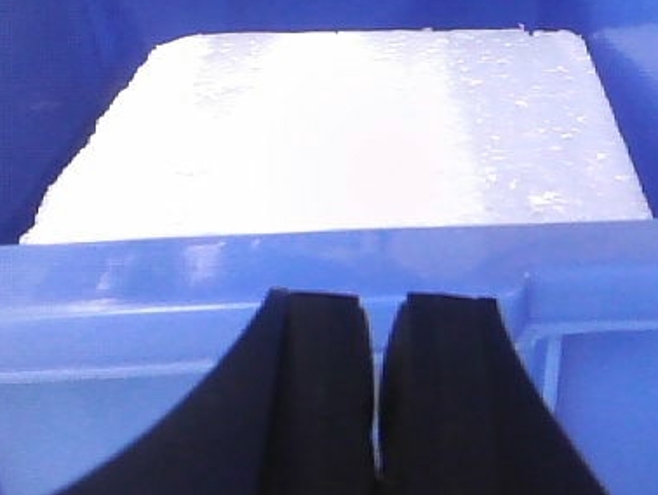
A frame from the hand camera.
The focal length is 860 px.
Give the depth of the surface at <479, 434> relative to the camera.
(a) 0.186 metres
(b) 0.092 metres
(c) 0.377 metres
(b) 0.092 metres
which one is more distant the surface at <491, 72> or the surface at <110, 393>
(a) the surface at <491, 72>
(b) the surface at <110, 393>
(a) the surface at <491, 72>
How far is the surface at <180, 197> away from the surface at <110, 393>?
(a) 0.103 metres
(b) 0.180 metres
(b) 0.180 metres
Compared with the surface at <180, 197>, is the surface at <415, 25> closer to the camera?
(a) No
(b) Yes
(a) No
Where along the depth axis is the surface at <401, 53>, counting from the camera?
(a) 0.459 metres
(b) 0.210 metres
(a) 0.459 metres
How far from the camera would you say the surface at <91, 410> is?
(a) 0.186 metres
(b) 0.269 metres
(a) 0.186 metres
